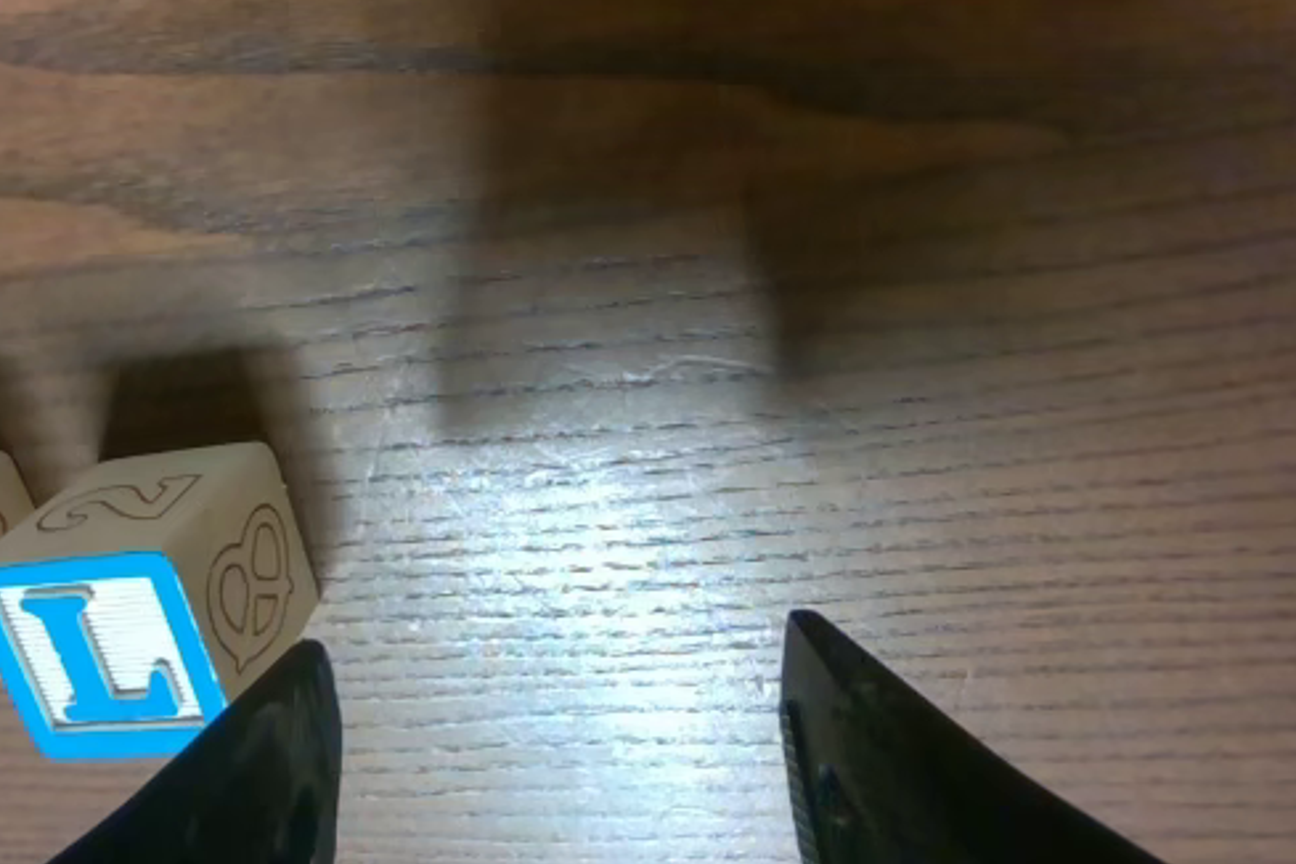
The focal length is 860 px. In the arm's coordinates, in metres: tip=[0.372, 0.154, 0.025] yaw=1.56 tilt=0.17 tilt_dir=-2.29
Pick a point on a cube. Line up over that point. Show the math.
Cube: at (139, 600)
Going straight down, the gripper lands at: (565, 551)
Error right in the image ≈ -0.048 m
Error up in the image ≈ 0.006 m (as if seen from straight overhead; perspective puts the point's pixel below the landing spot)
Image right, in the arm's axes = (cos(yaw), sin(yaw)) = (cos(1.56), sin(1.56)) = (0.011, 1.000)
Image up, in the arm's axes = (-sin(yaw), cos(yaw)) = (-1.000, 0.011)
Move = error right * image right + error up * image up = -0.048 * (0.011, 1.000) + 0.006 * (-1.000, 0.011) = (-0.007, -0.048) m
Goal = tip + move = (0.372, 0.154) + (-0.007, -0.048) = (0.365, 0.106) m
Distance to move = sqrt((-0.007)^2 + (-0.048)^2) = 0.049 m
Lined up already (within 0.02 m)? 0.049 >= 0.02, so no
